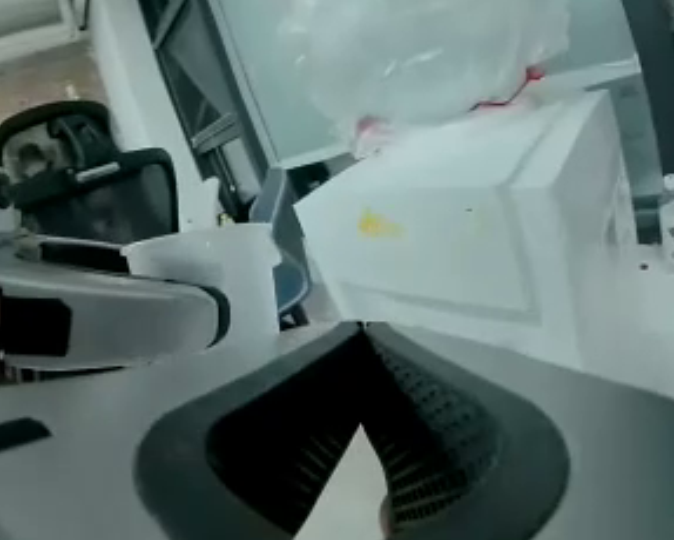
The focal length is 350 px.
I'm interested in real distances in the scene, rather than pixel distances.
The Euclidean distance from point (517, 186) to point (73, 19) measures 3816 mm.
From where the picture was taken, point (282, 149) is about 1691 mm away.
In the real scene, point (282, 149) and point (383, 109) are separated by 1474 mm, point to point.
